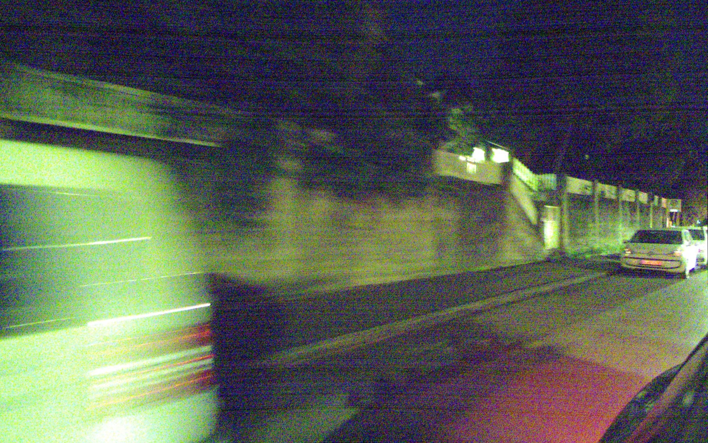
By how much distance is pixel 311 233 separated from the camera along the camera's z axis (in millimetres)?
6781

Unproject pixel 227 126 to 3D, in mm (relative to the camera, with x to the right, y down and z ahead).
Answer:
(-1732, -1246, 5214)

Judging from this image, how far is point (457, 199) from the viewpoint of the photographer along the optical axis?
384 inches

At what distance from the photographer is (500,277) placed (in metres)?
9.00

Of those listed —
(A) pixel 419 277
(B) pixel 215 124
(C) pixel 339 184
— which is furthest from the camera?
(A) pixel 419 277

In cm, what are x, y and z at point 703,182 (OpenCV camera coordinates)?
(3222, -299, 3332)

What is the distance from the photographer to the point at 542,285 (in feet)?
26.6

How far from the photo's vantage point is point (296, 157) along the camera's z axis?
6598 mm

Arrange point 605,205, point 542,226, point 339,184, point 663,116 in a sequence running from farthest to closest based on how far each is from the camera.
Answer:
point 663,116 > point 605,205 > point 542,226 > point 339,184

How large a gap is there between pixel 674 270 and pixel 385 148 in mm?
9859

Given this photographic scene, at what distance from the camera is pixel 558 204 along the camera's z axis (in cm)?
1447

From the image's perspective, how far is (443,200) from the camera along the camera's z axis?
9.27 metres

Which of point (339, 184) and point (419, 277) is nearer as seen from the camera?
point (339, 184)

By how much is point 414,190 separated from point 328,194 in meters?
2.44

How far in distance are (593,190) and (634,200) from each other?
6.11 meters

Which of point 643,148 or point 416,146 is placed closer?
point 416,146

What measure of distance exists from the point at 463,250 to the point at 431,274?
149 centimetres

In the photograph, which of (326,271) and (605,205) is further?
(605,205)

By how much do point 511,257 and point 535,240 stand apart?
1.72 meters

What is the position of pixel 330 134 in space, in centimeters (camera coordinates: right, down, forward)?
(-38, -157, 724)

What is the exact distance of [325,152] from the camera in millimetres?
6688

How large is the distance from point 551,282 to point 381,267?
410 centimetres

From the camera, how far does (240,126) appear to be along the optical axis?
5904mm
